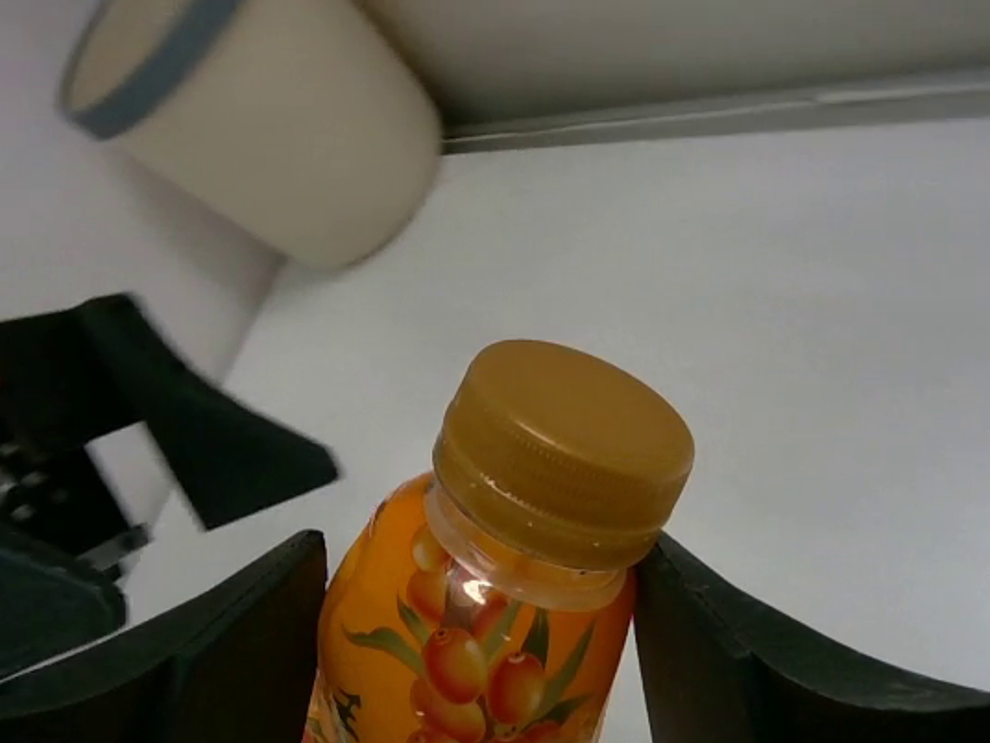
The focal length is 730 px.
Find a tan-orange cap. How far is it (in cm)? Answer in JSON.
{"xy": [562, 453], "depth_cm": 10.4}
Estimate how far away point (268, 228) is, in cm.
65.5
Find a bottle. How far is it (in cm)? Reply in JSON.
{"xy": [479, 609], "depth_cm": 11.2}
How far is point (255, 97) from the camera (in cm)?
54.1
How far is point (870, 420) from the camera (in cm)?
38.0
